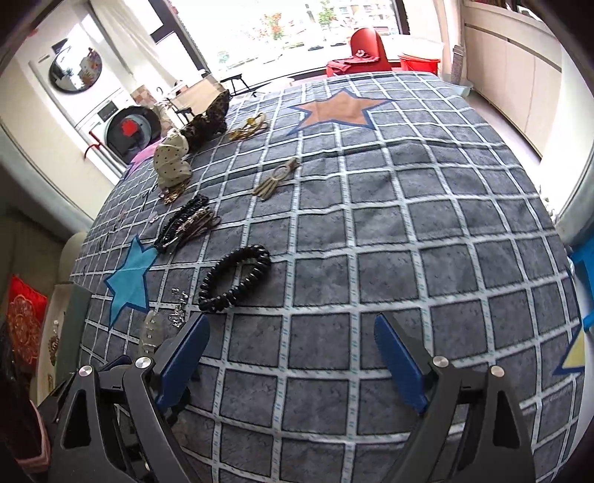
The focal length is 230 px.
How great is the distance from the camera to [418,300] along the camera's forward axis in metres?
0.12

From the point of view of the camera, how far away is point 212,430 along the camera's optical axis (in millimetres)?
114

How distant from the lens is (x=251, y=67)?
59.36 inches

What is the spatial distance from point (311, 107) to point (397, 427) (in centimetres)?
36.3

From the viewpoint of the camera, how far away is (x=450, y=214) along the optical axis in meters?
0.14

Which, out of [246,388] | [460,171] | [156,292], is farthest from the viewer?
[156,292]

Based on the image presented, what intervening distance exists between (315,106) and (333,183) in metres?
0.18

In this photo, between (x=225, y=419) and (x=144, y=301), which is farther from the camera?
(x=144, y=301)

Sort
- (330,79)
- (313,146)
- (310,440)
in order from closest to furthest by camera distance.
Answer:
(310,440) < (313,146) < (330,79)

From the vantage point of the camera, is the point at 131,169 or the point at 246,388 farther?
the point at 131,169

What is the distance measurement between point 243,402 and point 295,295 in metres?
0.08

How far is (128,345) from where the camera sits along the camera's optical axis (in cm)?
17.3

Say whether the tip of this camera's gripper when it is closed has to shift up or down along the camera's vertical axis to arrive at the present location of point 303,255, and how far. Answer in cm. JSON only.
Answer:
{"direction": "up", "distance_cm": 3.6}

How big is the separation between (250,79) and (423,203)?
216.1cm

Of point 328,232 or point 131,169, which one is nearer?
point 328,232

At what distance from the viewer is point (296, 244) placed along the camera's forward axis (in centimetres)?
16.7

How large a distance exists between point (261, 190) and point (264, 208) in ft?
0.09

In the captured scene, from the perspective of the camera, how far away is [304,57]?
1.43m

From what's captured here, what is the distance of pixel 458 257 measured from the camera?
0.12 metres

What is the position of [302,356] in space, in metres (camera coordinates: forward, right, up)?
(0.126, 0.007, -0.060)

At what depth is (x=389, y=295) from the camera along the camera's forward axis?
0.13m

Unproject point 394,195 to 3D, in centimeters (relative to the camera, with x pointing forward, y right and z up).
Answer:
(16.1, 8.1, 4.6)

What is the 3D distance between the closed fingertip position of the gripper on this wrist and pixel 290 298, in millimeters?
20

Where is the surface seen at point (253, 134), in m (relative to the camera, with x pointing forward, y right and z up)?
(0.286, -0.052, 0.167)

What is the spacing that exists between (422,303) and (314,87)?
39.2 cm

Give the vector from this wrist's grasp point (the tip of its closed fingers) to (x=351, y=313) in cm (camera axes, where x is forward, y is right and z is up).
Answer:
(0.1, 3.5, 0.1)

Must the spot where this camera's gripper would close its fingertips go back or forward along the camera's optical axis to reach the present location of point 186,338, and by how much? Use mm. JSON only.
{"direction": "back", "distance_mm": 39}
